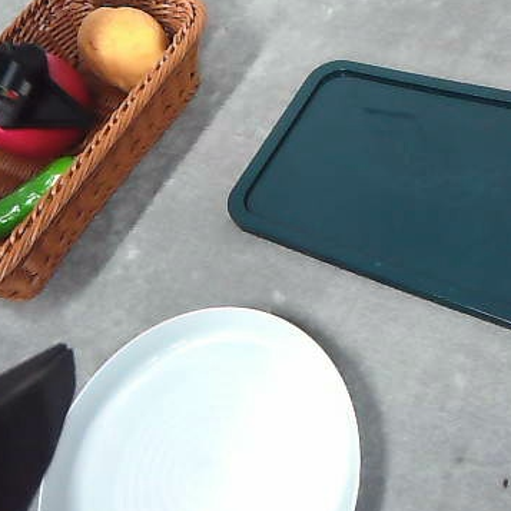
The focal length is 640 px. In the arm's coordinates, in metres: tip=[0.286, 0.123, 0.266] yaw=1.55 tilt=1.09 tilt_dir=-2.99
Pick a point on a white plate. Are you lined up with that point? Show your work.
White plate: pixel (202, 441)
Where the gripper would land, going straight down: below the picture
Error right in the picture ~ -0.140 m
Error up in the picture ~ 0.077 m
Picture right, in the arm's axes = (cos(yaw), sin(yaw)) = (cos(1.55), sin(1.55)) = (0.021, 1.000)
Picture up, in the arm's axes = (-sin(yaw), cos(yaw)) = (-1.000, 0.021)
Move = error right * picture right + error up * picture up = -0.140 * (0.021, 1.000) + 0.077 * (-1.000, 0.021) = (-0.080, -0.138) m
Target = tip + move = (0.286, 0.123) + (-0.080, -0.138) = (0.206, -0.015) m
Distance to move = sqrt((-0.080)**2 + (-0.138)**2) = 0.160 m
Lined up (within 0.02 m)? 0.160 >= 0.02, so no
